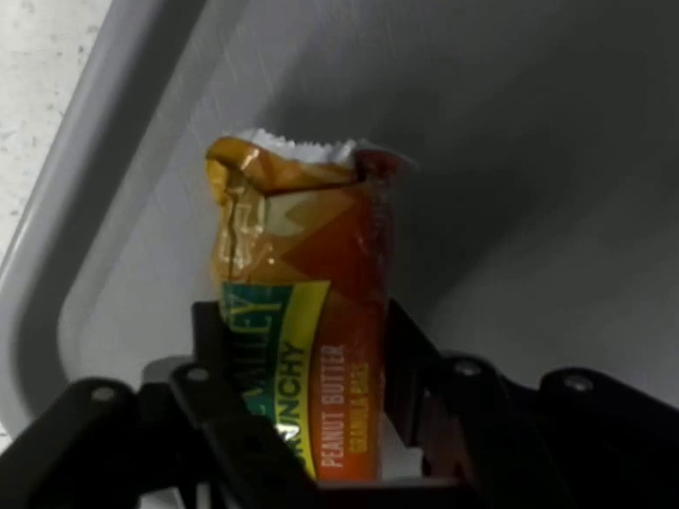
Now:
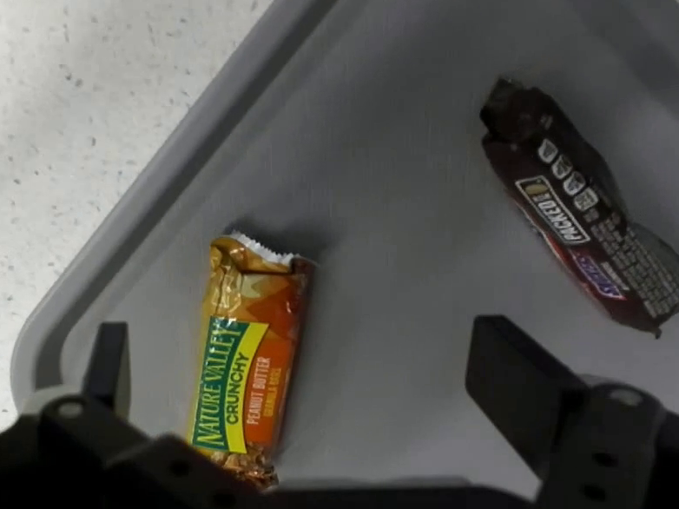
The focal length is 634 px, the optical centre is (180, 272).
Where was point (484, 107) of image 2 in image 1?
out of view
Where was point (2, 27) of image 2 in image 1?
out of view
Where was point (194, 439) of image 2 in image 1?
hidden
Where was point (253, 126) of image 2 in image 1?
out of view
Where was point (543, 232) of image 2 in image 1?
out of view
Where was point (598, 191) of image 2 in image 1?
out of view
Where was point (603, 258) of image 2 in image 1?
out of view
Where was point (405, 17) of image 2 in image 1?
out of view
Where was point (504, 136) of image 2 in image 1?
out of view
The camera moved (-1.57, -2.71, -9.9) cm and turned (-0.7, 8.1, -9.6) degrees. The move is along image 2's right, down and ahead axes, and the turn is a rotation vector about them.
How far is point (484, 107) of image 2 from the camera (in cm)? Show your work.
Match in image 1: out of view, so can't triangulate
Estimated depth ≈ 24.6 cm
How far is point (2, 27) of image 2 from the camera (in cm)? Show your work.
Match in image 1: out of view, so can't triangulate
Estimated depth ≈ 24.6 cm
